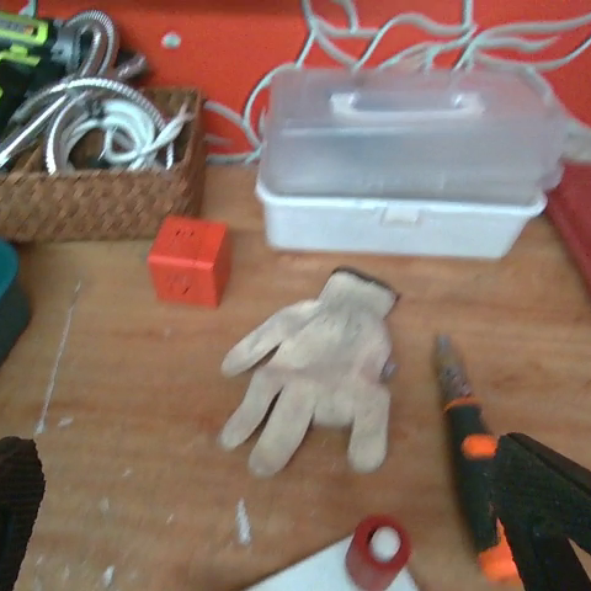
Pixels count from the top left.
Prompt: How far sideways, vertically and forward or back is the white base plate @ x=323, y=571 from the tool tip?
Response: right 35 millimetres, down 210 millimetres, forward 112 millimetres

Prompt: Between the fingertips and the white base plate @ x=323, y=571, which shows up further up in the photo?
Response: the fingertips

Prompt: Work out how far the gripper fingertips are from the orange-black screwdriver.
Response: 283 millimetres

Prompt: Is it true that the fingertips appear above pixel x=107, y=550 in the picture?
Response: yes

